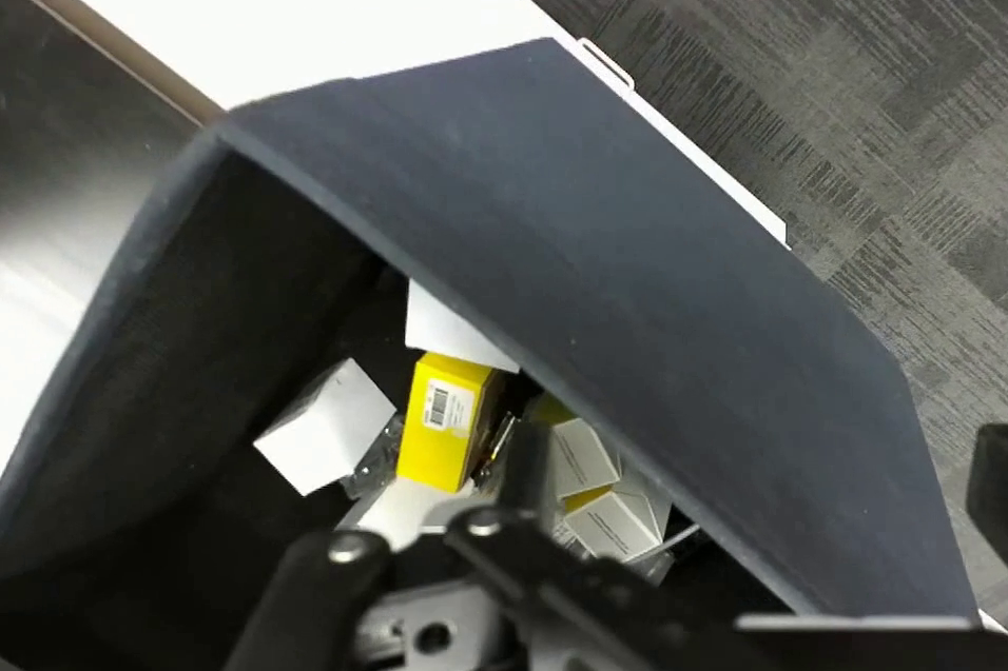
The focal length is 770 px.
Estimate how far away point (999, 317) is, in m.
1.43
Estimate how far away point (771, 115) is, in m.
1.33
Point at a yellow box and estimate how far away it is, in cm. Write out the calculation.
Pixel: (453, 391)
Opposite edges: (406, 413), (486, 433)
Size in pixels = √((486 − 406)² + (433 − 413)²) = 82 px
Physical size ≈ 5.5 cm
Depth = focal length × physical size / size in pixels = 770 × 5.5 / 82 = 51.6 cm
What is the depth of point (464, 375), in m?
0.51
